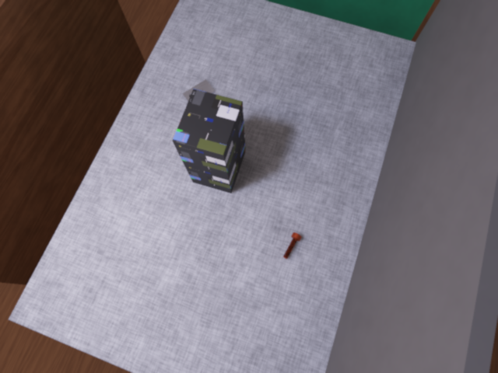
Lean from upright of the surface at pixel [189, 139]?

90°

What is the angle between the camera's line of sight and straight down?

18°

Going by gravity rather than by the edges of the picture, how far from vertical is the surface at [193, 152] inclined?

0°

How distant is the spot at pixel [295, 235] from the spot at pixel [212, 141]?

310 mm

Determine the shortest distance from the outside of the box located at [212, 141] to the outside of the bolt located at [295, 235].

176 mm

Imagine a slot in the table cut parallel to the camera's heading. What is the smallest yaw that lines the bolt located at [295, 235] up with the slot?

32°

